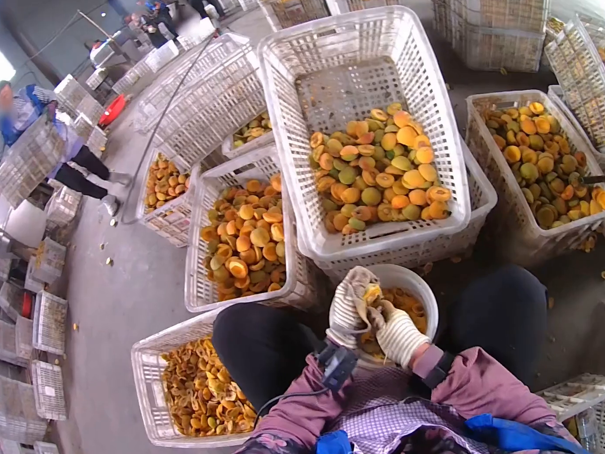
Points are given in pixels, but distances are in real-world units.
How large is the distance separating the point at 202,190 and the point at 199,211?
3.14 inches

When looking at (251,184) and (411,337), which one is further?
(251,184)

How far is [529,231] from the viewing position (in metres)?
0.487

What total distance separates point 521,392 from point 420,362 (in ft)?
0.573

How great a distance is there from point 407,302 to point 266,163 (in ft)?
2.160

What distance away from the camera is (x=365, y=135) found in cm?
67.9

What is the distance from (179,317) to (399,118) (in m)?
1.116

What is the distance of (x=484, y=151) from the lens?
2.175ft

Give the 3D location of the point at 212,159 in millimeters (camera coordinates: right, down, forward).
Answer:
(-422, -313, 1181)

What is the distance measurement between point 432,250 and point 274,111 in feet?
1.826

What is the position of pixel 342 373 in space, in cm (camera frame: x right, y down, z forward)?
(5.4, 21.3, 34.9)

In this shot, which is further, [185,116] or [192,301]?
[185,116]

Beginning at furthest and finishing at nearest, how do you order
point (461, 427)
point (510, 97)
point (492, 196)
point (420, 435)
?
point (510, 97)
point (492, 196)
point (461, 427)
point (420, 435)

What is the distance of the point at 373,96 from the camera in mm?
712

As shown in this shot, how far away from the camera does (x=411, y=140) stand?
24.90 inches

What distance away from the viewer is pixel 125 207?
171.6 centimetres

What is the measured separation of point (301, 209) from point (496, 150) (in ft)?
1.791

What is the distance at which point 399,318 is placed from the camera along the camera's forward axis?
394mm

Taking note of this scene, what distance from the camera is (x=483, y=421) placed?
8.66 inches

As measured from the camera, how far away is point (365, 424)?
322 millimetres

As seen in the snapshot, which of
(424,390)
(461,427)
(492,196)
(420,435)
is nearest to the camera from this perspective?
(420,435)

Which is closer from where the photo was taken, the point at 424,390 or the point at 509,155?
the point at 424,390

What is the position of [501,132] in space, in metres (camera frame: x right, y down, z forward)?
(0.622, -0.310, 0.646)
